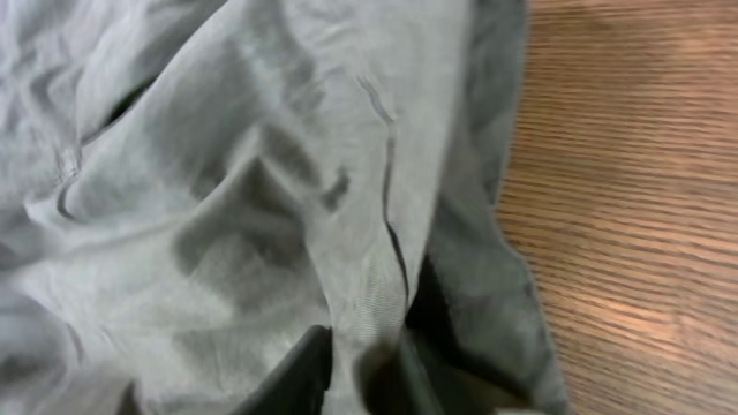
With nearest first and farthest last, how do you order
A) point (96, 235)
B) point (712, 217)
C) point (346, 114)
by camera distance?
1. point (712, 217)
2. point (346, 114)
3. point (96, 235)

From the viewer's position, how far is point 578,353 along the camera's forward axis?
121 millimetres

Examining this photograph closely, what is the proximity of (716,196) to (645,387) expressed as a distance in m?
0.061

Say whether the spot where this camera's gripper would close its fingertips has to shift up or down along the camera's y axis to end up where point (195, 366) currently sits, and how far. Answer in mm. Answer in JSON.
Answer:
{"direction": "down", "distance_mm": 39}

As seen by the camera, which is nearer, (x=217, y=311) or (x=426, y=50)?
(x=426, y=50)

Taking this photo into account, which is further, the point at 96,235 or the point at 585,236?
the point at 96,235

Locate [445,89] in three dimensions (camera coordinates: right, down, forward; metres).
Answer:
(0.028, -0.041, 0.131)

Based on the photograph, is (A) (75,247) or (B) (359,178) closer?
(B) (359,178)

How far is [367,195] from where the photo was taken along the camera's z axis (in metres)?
0.143

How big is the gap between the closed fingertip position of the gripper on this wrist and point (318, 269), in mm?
58

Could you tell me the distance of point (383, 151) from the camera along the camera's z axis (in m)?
0.141

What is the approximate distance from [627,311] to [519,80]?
0.084m

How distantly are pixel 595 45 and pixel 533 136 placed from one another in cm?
3.5

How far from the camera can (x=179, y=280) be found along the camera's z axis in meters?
0.165

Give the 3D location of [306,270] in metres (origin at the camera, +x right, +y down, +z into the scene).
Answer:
(-0.024, 0.026, 0.152)

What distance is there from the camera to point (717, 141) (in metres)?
0.108

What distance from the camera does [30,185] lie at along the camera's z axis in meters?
0.257

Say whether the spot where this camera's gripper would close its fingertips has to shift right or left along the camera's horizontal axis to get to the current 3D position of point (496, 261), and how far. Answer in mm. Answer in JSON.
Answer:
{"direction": "right", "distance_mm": 45}

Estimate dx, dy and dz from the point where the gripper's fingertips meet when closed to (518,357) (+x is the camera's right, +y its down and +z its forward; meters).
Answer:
(0.052, 0.016, 0.031)

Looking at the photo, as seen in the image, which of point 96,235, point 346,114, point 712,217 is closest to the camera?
point 712,217

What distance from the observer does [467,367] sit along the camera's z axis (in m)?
0.130

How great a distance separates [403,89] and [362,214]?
0.161 feet

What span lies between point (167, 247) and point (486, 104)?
147mm

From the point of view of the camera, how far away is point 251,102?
15.9cm

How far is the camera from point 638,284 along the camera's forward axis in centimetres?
11.5

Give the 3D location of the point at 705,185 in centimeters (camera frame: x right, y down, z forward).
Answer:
(10.0, -0.6, 10.9)

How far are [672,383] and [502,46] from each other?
119 mm
